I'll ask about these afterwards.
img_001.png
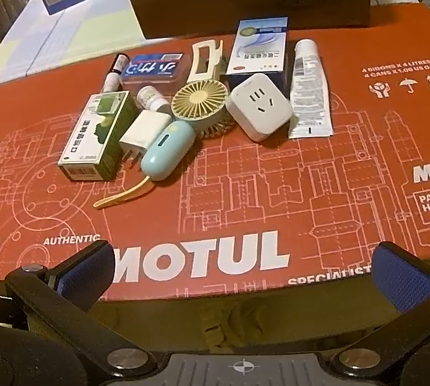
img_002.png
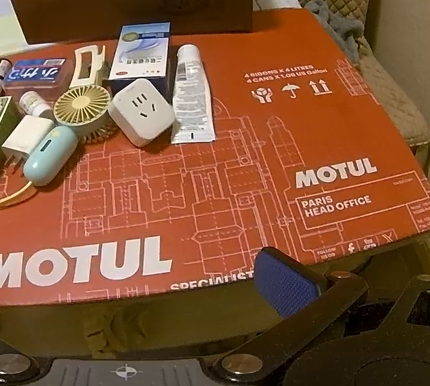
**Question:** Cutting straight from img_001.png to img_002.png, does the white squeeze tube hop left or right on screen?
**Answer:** Left

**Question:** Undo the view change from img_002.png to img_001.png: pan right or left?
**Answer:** Right

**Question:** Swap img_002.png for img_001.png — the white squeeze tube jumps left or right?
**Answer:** Right

